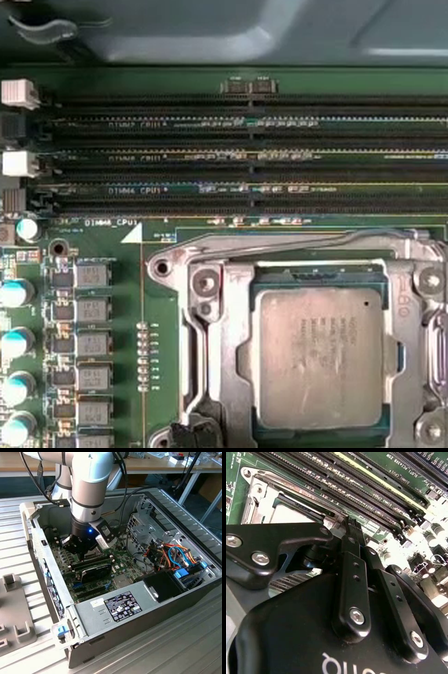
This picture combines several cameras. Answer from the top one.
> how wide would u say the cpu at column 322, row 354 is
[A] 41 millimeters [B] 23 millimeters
A
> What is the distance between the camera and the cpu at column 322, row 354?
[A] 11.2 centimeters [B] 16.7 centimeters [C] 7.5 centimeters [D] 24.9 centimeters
B
